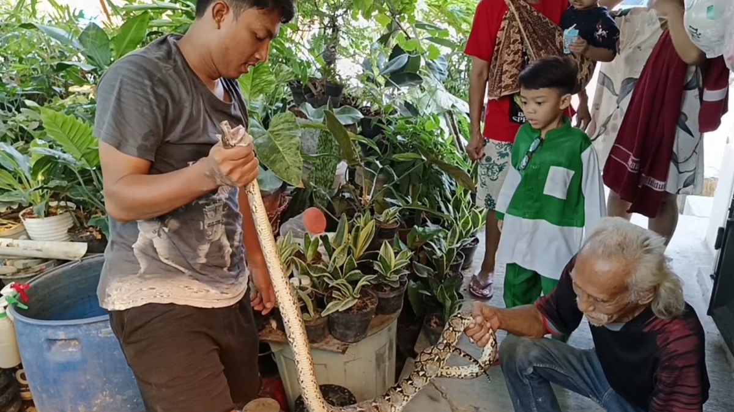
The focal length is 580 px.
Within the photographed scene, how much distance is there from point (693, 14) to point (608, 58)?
0.53 meters

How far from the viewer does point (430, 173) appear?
292 centimetres

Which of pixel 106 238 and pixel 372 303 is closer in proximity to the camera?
pixel 372 303

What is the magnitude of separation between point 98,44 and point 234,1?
1.39m

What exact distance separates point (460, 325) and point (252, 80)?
1131mm

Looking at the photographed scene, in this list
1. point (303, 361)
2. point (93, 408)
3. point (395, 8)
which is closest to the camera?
point (303, 361)

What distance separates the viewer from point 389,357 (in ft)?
7.02

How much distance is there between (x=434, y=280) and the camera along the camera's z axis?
97.8 inches

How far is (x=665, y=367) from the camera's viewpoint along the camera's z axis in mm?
1429

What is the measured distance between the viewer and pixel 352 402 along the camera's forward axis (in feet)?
5.98

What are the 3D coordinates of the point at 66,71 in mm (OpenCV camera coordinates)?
(-1294, -578, 2484)

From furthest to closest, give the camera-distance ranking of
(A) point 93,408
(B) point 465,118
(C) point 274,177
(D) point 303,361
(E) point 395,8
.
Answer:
1. (B) point 465,118
2. (E) point 395,8
3. (C) point 274,177
4. (A) point 93,408
5. (D) point 303,361

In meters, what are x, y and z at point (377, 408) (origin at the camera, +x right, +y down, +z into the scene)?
(0.03, 0.59, 1.69)

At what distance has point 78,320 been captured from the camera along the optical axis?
169cm

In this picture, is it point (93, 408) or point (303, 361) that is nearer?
point (303, 361)

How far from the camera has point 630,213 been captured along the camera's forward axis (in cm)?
260

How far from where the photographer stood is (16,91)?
2809 millimetres

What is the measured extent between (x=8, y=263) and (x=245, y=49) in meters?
1.61

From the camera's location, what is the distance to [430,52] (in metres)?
2.99

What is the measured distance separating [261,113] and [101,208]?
0.75m

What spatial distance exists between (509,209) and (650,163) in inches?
26.1

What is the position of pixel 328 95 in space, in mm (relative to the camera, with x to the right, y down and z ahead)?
(-190, -542, 2818)

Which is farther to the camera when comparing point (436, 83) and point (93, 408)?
point (436, 83)
